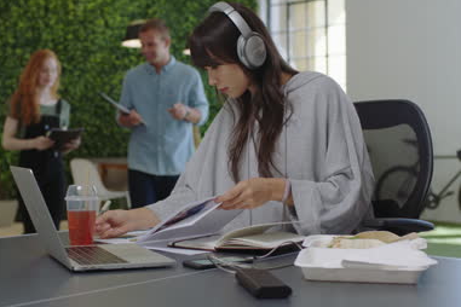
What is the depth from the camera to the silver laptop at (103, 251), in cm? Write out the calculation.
Opposite edges: (11, 165), (172, 266)
Actual size across the line of sight: about 32.6 cm
Apparent size = sqrt((172 - 11)^2 + (266 - 165)^2) = 190 px
Focal length: about 670 px
Distance = focal length * actual size / apparent size = 670 * 32.6 / 190 = 115.0 cm
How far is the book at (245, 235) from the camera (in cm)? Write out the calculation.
Opposite edges: (173, 247), (292, 231)
Actual size across the line of sight: about 23.1 cm
Apparent size = sqrt((292 - 173)^2 + (247 - 231)^2) = 120 px
Distance = focal length * actual size / apparent size = 670 * 23.1 / 120 = 129.0 cm
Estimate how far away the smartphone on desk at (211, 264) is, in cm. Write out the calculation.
Opposite edges: (182, 265), (253, 260)
Actual size across the line of sight: about 11.9 cm
Apparent size = sqrt((253 - 182)^2 + (265 - 260)^2) = 71 px
Distance = focal length * actual size / apparent size = 670 * 11.9 / 71 = 112.3 cm
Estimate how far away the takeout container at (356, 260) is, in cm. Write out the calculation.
Opposite edges: (295, 258), (436, 261)
Actual size across the line of sight: about 20.3 cm
Apparent size = sqrt((436 - 295)^2 + (261 - 258)^2) = 141 px
Distance = focal length * actual size / apparent size = 670 * 20.3 / 141 = 96.5 cm
